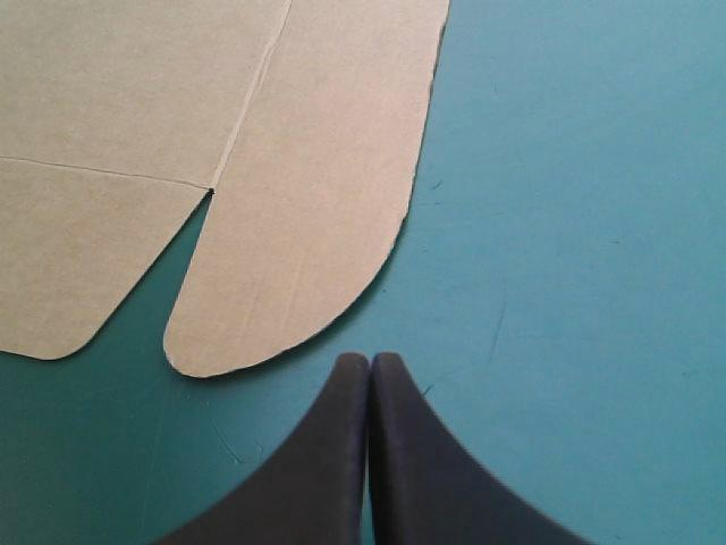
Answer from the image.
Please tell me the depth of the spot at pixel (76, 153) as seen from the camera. 29.3 centimeters
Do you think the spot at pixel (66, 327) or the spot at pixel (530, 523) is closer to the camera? The spot at pixel (530, 523)
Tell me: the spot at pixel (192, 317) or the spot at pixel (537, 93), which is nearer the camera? The spot at pixel (192, 317)
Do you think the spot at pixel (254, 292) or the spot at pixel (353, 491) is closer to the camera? The spot at pixel (353, 491)
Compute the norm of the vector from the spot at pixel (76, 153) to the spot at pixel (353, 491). 27.8 centimeters
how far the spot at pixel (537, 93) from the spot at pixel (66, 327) 25.8 centimeters
